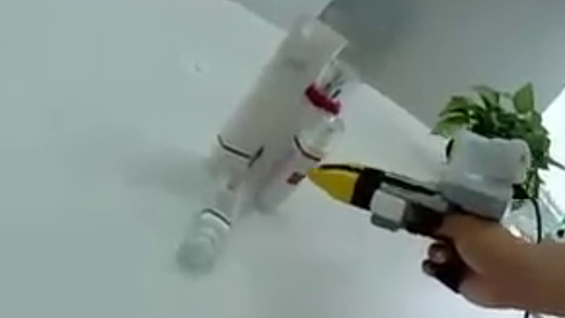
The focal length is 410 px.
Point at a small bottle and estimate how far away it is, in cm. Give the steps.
Location: (302, 155)
Edges: (273, 209), (329, 98)
Apparent span = √((329 - 273)² + (209 - 98)²) = 124 px
True span ≈ 12.9 cm
Distance = focal length · true span / apparent span = 410 · 12.9 / 124 = 42.7 cm
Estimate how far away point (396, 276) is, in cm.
50.8
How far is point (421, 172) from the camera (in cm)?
100.7
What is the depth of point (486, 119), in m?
1.03
